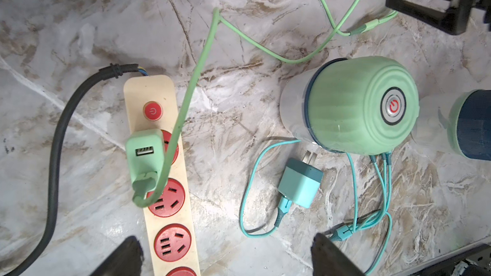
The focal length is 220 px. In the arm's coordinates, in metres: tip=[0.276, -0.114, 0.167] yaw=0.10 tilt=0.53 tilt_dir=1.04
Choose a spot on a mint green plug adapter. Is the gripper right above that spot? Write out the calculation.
Mint green plug adapter: pixel (144, 158)
Going straight down, the gripper lands at: (184, 170)
Error right in the image: about -0.036 m
Error up in the image: about 0.023 m
Image right, in the arm's axes = (cos(yaw), sin(yaw)) = (cos(0.10), sin(0.10)) = (0.995, 0.100)
Image up, in the arm's axes = (-sin(yaw), cos(yaw)) = (-0.100, 0.995)
Move = error right * image right + error up * image up = -0.036 * (0.995, 0.100) + 0.023 * (-0.100, 0.995) = (-0.038, 0.019) m
Goal = tip + move = (0.276, -0.114) + (-0.038, 0.019) = (0.238, -0.095) m
Length of the move = sqrt((-0.038)^2 + 0.019^2) = 0.042 m
Lined up (within 0.02 m)? 0.042 >= 0.02, so no
